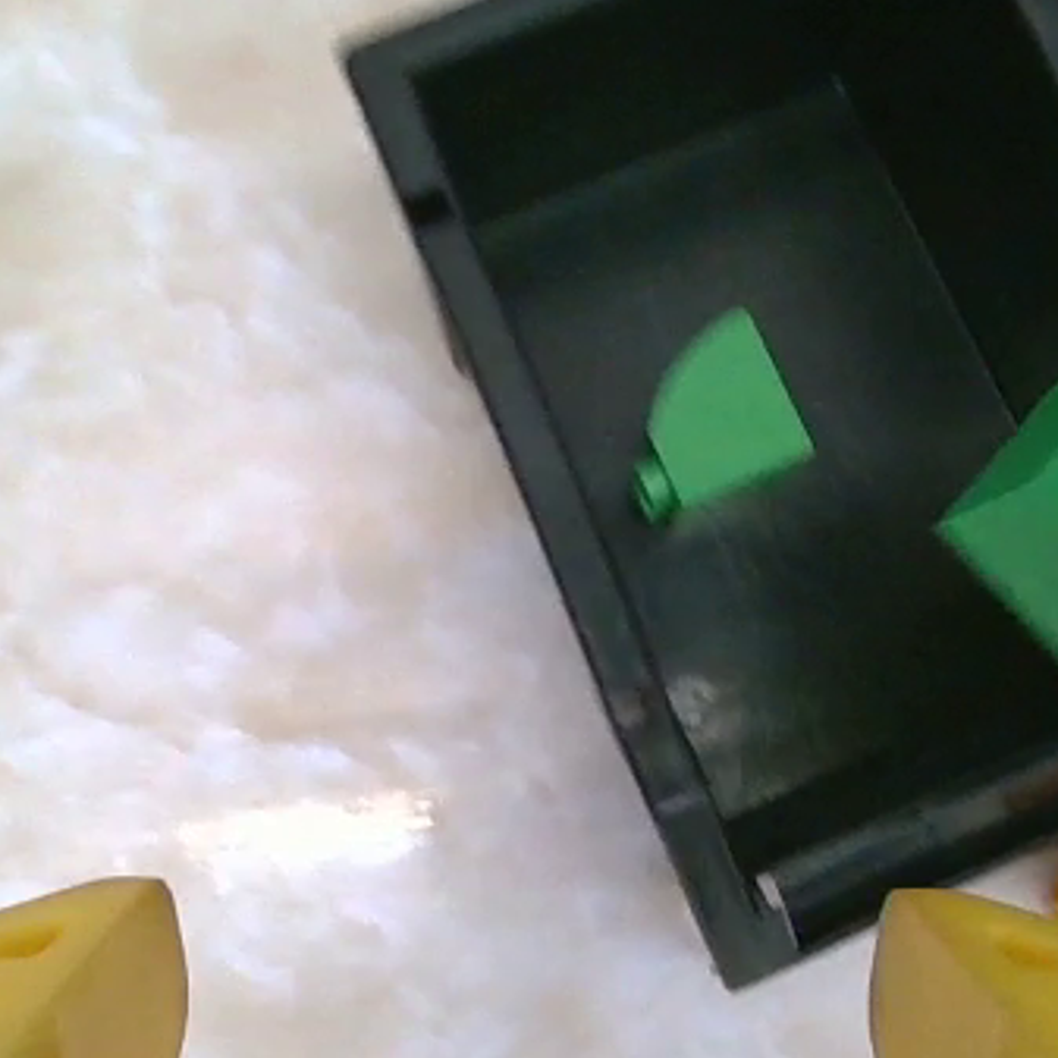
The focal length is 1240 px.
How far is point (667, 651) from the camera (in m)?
0.270
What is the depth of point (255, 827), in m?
0.269
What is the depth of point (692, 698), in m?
0.268
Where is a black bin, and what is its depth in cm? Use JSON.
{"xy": [824, 108], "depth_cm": 29.1}
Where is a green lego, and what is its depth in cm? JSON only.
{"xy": [723, 431], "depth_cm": 24.5}
